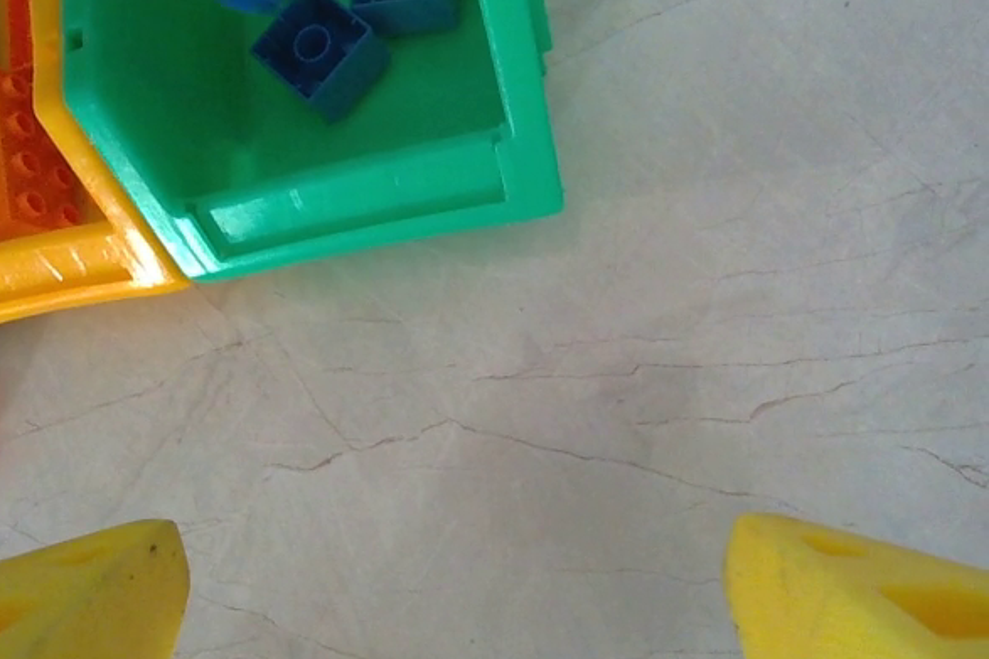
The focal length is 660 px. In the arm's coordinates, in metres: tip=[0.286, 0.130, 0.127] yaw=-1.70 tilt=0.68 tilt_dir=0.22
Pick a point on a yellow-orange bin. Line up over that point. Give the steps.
Yellow-orange bin: at (29, 280)
Going straight down, the gripper lands at: (551, 478)
Error right in the picture ~ -0.166 m
Error up in the picture ~ 0.064 m
Picture right, in the arm's axes = (cos(yaw), sin(yaw)) = (cos(-1.70), sin(-1.70)) = (-0.129, -0.992)
Picture up, in the arm's axes = (-sin(yaw), cos(yaw)) = (0.992, -0.129)
Move = error right * picture right + error up * picture up = -0.166 * (-0.129, -0.992) + 0.064 * (0.992, -0.129) = (0.085, 0.156) m
Target = tip + move = (0.286, 0.130) + (0.085, 0.156) = (0.371, 0.286) m
Length of the move = sqrt(0.085**2 + 0.156**2) = 0.178 m
Lined up to begin with (within 0.02 m)? 0.178 >= 0.02, so no
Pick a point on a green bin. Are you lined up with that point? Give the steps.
Green bin: at (349, 208)
Going straight down, the gripper lands at: (551, 478)
Error right in the picture ~ -0.050 m
Error up in the picture ~ 0.077 m
Picture right, in the arm's axes = (cos(yaw), sin(yaw)) = (cos(-1.70), sin(-1.70)) = (-0.129, -0.992)
Picture up, in the arm's axes = (-sin(yaw), cos(yaw)) = (0.992, -0.129)
Move = error right * picture right + error up * picture up = -0.050 * (-0.129, -0.992) + 0.077 * (0.992, -0.129) = (0.083, 0.040) m
Target = tip + move = (0.286, 0.130) + (0.083, 0.040) = (0.369, 0.170) m
Length of the move = sqrt(0.083**2 + 0.040**2) = 0.092 m
Lined up (within 0.02 m)? 0.092 >= 0.02, so no
